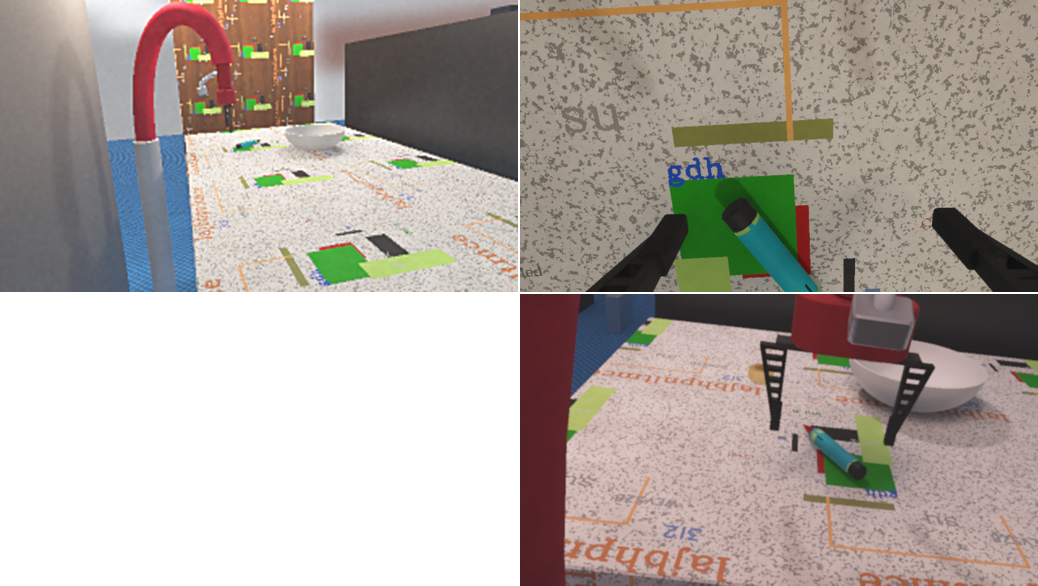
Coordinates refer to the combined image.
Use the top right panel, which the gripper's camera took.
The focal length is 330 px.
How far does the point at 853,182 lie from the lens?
193 millimetres

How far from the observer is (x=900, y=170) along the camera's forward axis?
0.628 ft

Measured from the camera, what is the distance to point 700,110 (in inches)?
7.06

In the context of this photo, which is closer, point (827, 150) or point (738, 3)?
point (738, 3)

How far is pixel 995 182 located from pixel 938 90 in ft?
0.22

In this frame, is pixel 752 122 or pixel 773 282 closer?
pixel 752 122

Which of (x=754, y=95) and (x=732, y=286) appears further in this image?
(x=732, y=286)

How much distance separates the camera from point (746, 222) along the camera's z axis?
18.2 cm

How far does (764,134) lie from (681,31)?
6.8 centimetres

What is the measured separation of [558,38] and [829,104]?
0.14 m

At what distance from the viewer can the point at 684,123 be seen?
0.595 feet

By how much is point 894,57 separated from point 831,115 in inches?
1.71

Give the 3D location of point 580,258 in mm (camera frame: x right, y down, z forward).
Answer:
(-124, 70, 207)

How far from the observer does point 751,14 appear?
16.5 cm

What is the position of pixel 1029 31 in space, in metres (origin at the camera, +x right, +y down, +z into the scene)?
(0.127, -0.058, 0.169)

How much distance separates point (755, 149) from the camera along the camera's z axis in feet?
0.61

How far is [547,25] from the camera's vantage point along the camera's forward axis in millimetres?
165
